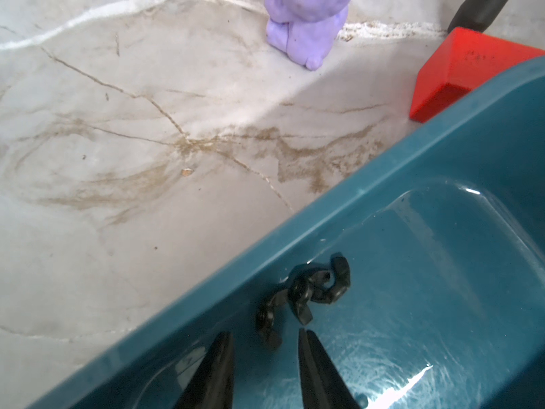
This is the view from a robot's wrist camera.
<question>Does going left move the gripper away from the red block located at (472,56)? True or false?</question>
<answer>True</answer>
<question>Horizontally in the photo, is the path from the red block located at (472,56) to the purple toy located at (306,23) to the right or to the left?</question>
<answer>Left</answer>
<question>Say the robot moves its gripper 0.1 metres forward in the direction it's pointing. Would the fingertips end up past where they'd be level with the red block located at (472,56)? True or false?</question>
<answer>True</answer>
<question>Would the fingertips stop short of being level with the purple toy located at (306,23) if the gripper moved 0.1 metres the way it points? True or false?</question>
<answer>False</answer>
